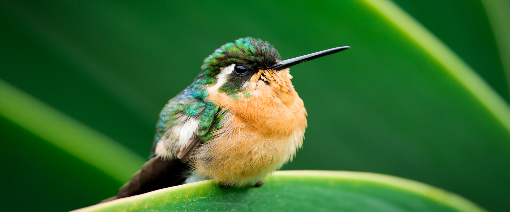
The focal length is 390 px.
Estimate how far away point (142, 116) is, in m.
0.13
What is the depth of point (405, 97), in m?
0.11
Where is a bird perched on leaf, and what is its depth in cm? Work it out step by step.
Pixel: (228, 122)
Edges: (112, 198), (347, 47)
Apparent size = sqrt((347 - 112)^2 + (198 - 47)^2) = 279 px
Physical size: about 6.9 cm
Distance = focal length * physical size / apparent size = 390 * 6.9 / 279 = 9.6 cm
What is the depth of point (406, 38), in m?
0.10
